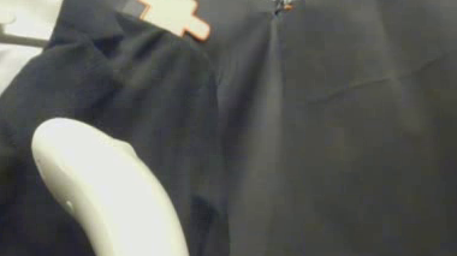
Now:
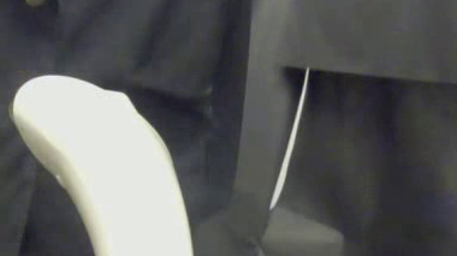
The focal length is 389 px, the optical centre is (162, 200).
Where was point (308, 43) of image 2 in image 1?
[302, 231]
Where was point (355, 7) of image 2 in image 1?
[354, 179]
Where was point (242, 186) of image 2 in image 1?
out of view
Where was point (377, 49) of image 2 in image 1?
[384, 236]
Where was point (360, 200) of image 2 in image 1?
out of view
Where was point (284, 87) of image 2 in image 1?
out of view
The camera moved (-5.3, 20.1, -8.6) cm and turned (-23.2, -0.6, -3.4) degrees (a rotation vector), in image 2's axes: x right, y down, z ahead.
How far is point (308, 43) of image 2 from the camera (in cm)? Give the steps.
In image 1: (302, 231)
Lens distortion: too large to triangulate
Estimated depth: about 77.5 cm
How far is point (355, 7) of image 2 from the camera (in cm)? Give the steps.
In image 1: (354, 179)
Lens distortion: too large to triangulate
Estimated depth: about 64.0 cm
